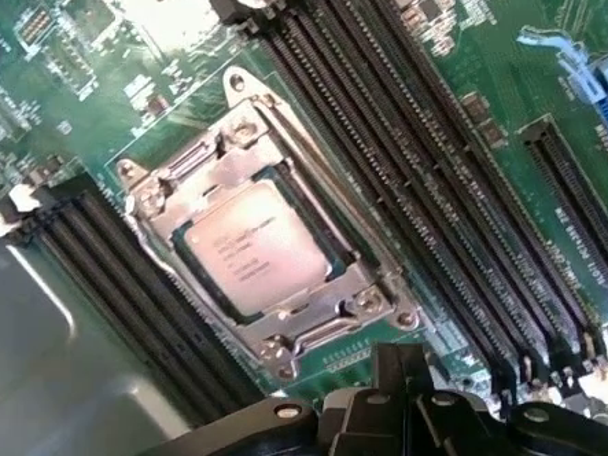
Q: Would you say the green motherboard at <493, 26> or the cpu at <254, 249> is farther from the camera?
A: cpu
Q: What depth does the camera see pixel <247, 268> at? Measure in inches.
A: 7.4
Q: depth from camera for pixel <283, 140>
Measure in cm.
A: 16.9
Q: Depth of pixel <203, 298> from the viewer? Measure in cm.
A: 20.7
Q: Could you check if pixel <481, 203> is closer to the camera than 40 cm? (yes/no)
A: Yes
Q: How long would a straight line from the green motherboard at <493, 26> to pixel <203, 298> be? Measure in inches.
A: 5.4
